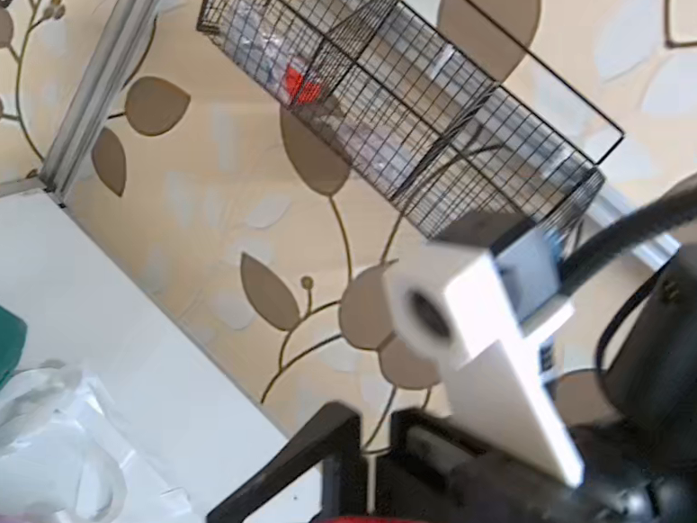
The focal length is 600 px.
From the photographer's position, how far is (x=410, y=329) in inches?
8.80

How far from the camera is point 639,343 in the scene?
0.872 feet

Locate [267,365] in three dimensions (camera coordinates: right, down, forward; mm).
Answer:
(-113, 131, 797)

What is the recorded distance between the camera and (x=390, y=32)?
62.2cm

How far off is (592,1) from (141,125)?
51.7 cm

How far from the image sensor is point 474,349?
205 mm

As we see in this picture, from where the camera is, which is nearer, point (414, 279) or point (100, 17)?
point (414, 279)

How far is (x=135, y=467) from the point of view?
0.534 meters

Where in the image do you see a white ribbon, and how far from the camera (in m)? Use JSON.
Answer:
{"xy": [57, 459], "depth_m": 0.490}

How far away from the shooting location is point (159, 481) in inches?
21.50

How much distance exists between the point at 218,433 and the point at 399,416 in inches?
16.45

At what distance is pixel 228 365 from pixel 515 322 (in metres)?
0.648

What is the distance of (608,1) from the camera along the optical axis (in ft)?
1.975

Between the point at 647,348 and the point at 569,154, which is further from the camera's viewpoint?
the point at 569,154

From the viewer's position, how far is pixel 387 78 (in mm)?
633

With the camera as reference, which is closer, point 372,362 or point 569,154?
point 569,154

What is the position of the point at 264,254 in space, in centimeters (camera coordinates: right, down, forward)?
(-11.1, -0.7, 76.0)

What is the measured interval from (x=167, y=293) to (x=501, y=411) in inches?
25.96
